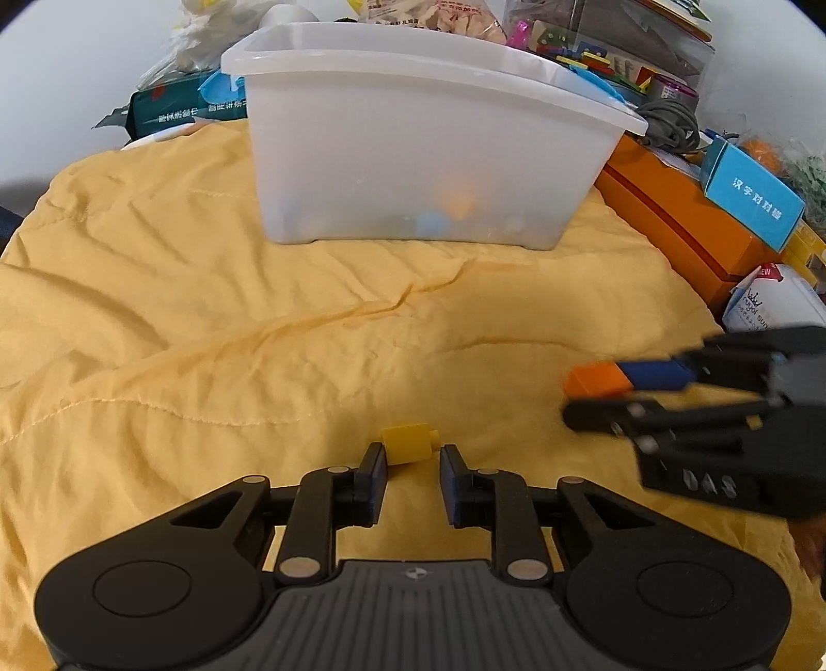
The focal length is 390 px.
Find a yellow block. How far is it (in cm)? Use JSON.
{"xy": [408, 443], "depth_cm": 15.3}
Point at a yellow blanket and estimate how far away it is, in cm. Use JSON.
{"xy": [207, 320], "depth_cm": 19.6}
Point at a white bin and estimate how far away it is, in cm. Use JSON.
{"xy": [424, 155], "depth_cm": 20.7}
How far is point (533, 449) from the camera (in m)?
0.18
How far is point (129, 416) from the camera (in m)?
0.14
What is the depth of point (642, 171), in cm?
32.3
